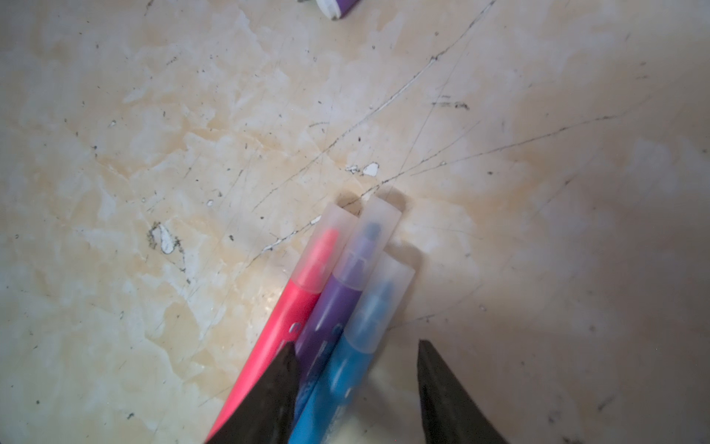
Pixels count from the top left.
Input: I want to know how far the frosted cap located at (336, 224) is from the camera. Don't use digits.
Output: eleven centimetres
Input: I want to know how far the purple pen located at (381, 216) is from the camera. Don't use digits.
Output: eleven centimetres
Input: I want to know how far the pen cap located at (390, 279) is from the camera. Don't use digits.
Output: ten centimetres
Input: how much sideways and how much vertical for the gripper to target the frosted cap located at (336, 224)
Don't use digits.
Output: left one centimetre, up four centimetres
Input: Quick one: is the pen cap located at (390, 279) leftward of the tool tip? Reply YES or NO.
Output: NO
